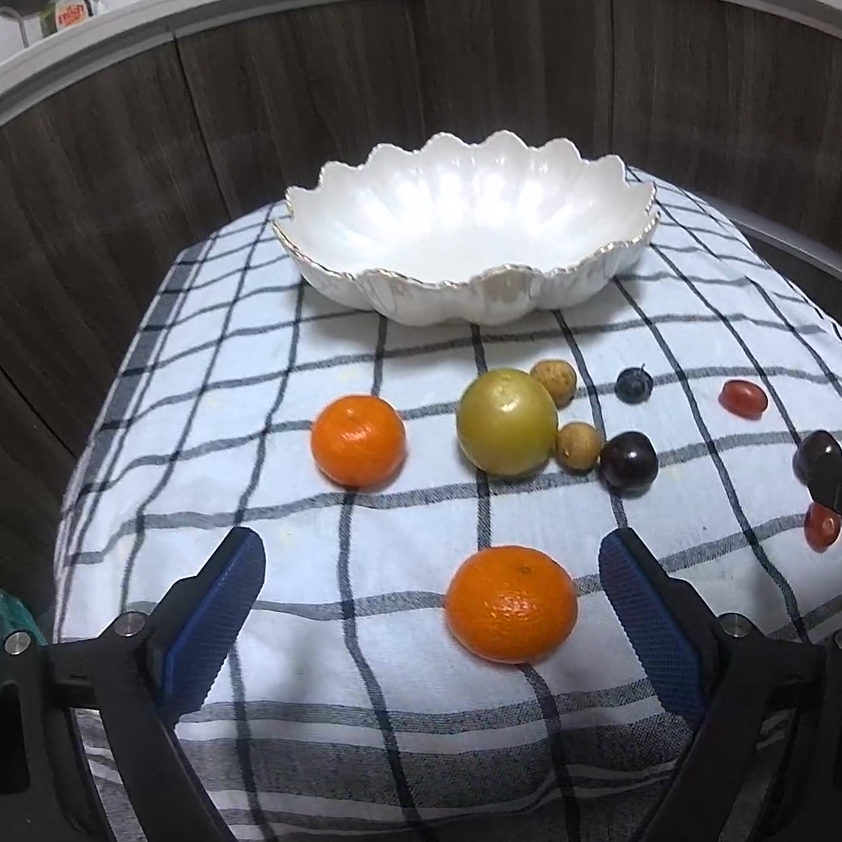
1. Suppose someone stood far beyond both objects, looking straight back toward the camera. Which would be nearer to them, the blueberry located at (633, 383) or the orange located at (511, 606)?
The blueberry
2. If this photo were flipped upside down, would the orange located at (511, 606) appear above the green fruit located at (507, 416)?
Yes
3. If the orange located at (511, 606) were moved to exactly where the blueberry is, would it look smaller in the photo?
Yes
